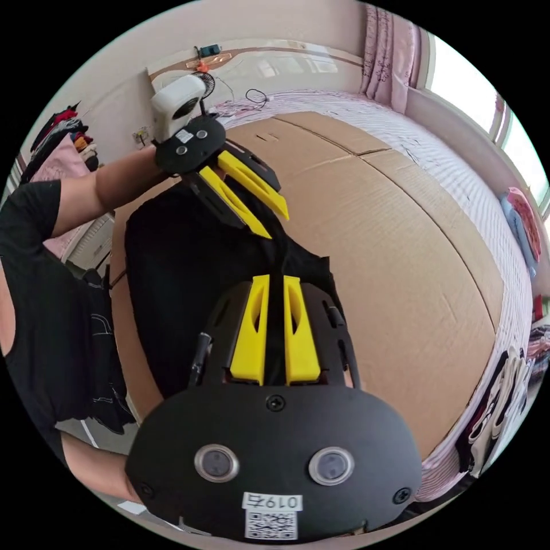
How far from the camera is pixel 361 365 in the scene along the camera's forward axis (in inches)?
9.34

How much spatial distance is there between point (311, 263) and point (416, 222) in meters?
0.372

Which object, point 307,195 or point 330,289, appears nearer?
point 330,289

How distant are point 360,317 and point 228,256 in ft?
0.903

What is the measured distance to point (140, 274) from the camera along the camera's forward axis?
28.7 centimetres

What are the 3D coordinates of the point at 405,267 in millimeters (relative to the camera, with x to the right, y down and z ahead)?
(291, -27, 298)

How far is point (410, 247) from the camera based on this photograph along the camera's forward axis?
0.315 m

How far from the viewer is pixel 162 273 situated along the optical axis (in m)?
0.293

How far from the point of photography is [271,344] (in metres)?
0.240

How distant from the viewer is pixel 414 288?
0.916 ft

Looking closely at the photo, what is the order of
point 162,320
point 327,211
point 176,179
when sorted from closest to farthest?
point 162,320
point 327,211
point 176,179

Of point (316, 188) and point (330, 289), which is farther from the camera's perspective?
point (316, 188)

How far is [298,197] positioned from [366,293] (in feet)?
0.921

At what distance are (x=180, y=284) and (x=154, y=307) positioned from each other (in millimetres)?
71

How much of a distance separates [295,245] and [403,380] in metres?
0.343

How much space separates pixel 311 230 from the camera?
0.340 m

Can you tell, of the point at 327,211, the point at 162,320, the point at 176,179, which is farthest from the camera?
the point at 176,179

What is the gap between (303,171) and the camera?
1.396 ft

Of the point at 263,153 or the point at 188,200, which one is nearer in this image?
the point at 188,200

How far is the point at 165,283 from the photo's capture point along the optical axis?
11.26 inches

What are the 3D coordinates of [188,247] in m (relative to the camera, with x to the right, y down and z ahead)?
(-0.197, -0.071, 0.319)

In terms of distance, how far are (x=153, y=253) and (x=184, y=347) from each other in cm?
23.3

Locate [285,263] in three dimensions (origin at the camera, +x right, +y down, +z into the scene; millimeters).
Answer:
(14, -28, 288)
